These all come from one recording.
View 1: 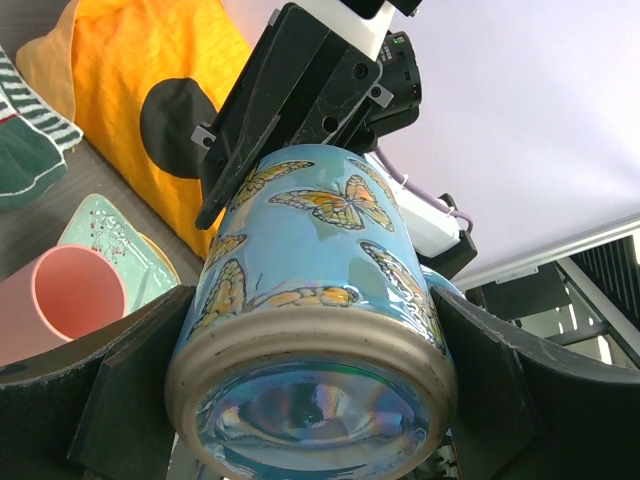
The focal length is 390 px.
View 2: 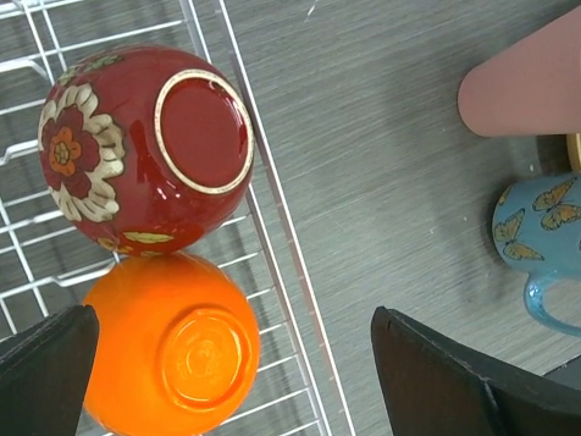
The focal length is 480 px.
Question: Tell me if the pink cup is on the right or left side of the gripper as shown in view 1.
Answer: Left.

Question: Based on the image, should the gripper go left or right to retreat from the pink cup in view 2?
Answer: Left.

